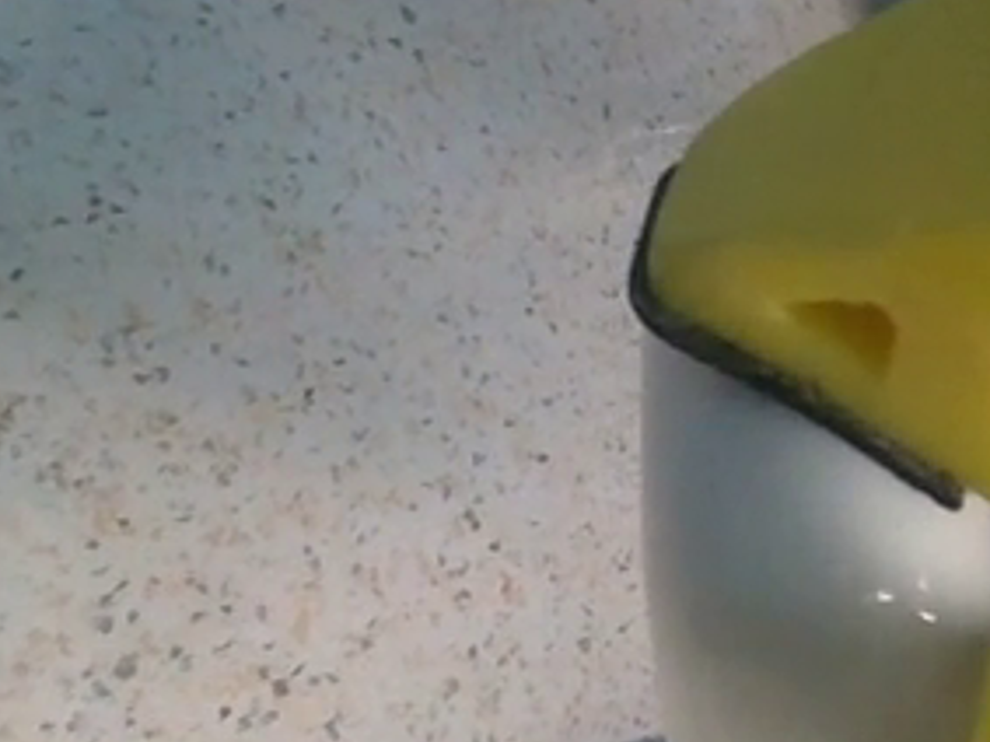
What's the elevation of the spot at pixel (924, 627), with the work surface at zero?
Approximately 0.136 m.

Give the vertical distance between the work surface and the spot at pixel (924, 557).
Approximately 0.138 m.

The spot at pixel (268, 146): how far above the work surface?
Approximately 0.000 m.

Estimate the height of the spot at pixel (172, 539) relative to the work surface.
Approximately 0.000 m.

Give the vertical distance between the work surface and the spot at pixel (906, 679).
Approximately 0.134 m.

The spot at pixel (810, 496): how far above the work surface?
Approximately 0.134 m.

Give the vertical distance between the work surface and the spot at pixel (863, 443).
Approximately 0.137 m.

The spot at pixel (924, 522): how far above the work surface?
Approximately 0.138 m.

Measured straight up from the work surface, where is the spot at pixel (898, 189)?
Approximately 0.145 m.

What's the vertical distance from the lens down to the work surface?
Approximately 0.167 m.

